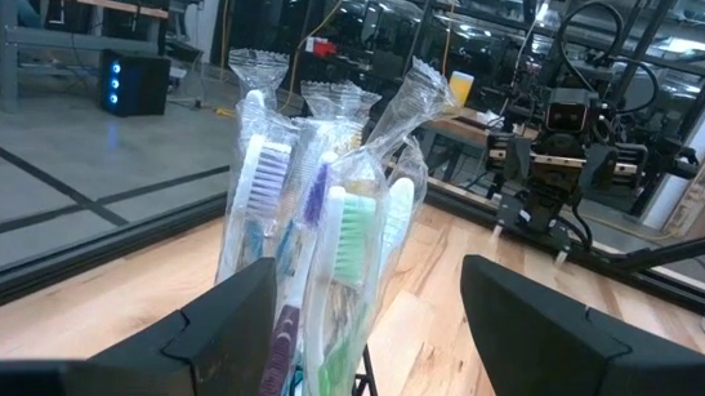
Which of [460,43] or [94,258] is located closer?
[94,258]

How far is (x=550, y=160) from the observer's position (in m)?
0.556

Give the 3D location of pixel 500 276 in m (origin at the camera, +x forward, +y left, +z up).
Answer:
(0.092, -0.032, -0.017)

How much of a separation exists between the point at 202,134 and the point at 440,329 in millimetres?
3460

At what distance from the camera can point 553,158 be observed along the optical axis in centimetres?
55.4

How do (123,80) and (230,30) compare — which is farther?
(230,30)

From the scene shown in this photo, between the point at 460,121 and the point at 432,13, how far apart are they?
3.088 meters

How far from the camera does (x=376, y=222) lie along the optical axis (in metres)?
0.141

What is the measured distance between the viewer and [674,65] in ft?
13.697

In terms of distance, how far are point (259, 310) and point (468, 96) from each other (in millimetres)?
2295

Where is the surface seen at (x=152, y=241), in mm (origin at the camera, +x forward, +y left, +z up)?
(407, 199, -44)

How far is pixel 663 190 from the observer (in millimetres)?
4477

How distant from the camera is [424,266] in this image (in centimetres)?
53.7

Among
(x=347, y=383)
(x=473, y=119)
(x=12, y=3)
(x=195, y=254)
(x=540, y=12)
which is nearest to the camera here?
(x=347, y=383)

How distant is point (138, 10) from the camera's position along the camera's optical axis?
3.417 meters

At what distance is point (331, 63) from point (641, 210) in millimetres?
3736

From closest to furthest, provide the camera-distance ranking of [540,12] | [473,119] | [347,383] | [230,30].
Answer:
[347,383] < [473,119] < [540,12] < [230,30]

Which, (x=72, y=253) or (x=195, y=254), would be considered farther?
(x=195, y=254)

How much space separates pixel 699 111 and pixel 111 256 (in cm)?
532.6

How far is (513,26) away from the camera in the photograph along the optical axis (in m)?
4.547

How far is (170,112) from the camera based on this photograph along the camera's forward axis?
385.5cm

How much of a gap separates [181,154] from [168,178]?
47.3cm

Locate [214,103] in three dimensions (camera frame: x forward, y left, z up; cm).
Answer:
(449.9, 150.9, 102.7)
